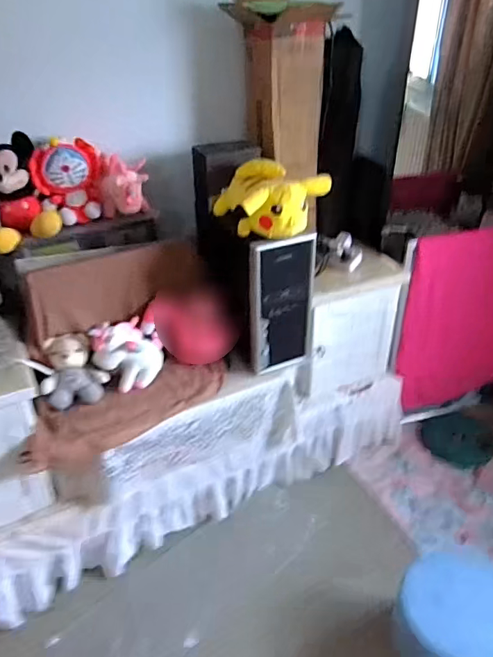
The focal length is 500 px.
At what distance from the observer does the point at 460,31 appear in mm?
2357

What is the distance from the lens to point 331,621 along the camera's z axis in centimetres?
163.1

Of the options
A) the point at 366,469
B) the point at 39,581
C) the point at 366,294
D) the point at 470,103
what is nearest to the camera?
the point at 39,581

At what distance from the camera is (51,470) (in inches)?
51.72

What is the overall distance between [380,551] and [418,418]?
1.766 feet

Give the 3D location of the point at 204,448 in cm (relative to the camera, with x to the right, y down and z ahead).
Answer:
(-12.8, 36.4, 150.6)

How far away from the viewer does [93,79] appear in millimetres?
1580

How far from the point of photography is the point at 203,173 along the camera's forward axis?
1.473 metres

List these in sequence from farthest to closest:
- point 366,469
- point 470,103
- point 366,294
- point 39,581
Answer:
1. point 470,103
2. point 366,469
3. point 366,294
4. point 39,581

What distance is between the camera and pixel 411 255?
170.8 cm

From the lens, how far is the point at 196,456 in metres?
1.506

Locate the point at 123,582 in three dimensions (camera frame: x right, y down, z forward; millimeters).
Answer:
(-388, 800, 1563)

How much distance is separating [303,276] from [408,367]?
778 millimetres

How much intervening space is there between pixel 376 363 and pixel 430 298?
326 mm

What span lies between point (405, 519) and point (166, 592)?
2.794 ft

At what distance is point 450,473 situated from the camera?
1.937 meters

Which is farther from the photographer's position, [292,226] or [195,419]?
[195,419]

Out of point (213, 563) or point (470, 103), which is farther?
point (470, 103)

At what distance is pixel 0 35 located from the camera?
55.82 inches

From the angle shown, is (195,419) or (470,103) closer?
(195,419)

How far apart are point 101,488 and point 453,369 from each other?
142.0 centimetres

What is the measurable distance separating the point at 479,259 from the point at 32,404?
163.1cm

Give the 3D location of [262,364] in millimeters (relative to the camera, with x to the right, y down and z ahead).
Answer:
(47, 109, 1479)
